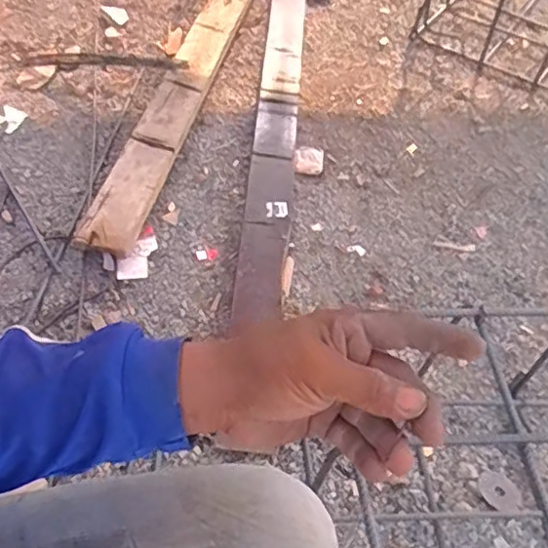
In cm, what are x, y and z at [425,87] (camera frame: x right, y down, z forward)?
(38.0, -46.9, 160.2)

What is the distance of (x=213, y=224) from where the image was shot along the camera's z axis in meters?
1.190

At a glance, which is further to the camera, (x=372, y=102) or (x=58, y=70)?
(x=372, y=102)

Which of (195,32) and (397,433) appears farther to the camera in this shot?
(195,32)

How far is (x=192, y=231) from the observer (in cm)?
116.5

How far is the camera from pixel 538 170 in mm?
1427

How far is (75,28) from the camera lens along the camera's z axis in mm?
1564

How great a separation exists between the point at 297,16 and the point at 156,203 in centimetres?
84.9

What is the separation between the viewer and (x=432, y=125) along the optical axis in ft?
4.938

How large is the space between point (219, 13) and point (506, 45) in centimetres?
79.5

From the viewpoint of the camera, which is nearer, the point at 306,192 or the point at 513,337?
the point at 513,337

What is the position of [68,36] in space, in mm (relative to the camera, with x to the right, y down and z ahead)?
(-519, -599, 1542)

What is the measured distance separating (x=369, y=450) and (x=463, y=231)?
99.8cm

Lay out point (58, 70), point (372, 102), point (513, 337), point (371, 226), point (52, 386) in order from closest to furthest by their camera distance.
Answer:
1. point (52, 386)
2. point (513, 337)
3. point (371, 226)
4. point (58, 70)
5. point (372, 102)

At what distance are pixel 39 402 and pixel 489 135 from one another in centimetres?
139.1

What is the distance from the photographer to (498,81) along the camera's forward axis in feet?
5.439

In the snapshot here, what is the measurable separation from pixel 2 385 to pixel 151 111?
1.073 m

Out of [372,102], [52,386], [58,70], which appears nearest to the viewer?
[52,386]

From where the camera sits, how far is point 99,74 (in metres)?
1.423

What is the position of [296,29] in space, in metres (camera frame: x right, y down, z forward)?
(0.059, -0.654, 1.687)

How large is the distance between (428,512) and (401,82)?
1.110m

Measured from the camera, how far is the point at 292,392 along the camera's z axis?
1.064ft

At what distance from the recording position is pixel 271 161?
1.320 metres
